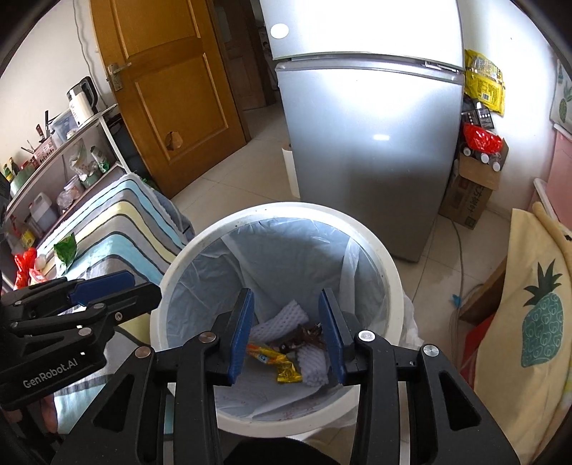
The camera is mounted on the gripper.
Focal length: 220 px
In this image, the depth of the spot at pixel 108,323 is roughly 81 millimetres.
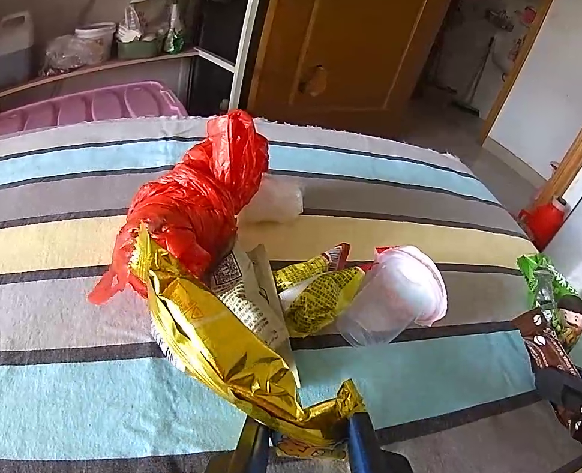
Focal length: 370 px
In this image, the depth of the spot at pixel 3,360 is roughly 125 millimetres.
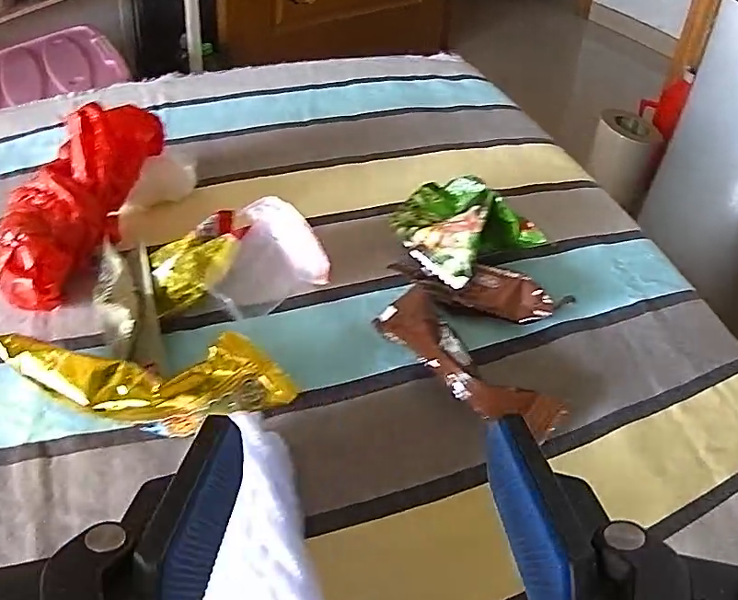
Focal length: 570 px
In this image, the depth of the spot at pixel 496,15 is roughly 2121 millimetres.
